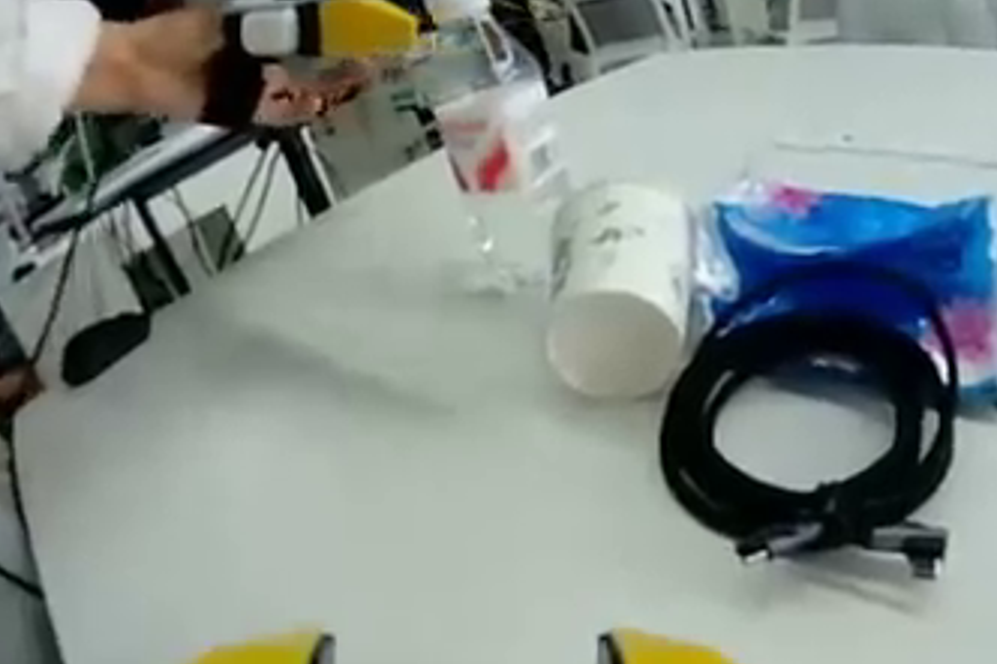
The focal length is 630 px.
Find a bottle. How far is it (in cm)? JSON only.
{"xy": [481, 82], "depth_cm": 29.2}
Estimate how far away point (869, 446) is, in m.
0.181
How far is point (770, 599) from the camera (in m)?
0.151
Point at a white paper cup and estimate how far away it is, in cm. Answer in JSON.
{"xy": [623, 238], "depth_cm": 23.9}
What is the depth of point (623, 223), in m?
0.245
